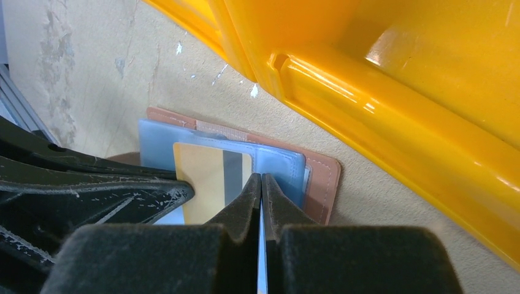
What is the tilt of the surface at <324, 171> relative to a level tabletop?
roughly 3 degrees

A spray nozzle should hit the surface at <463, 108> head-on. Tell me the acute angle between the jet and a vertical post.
roughly 1 degree

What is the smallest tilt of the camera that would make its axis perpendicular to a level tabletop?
roughly 39 degrees

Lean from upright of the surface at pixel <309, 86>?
roughly 43 degrees

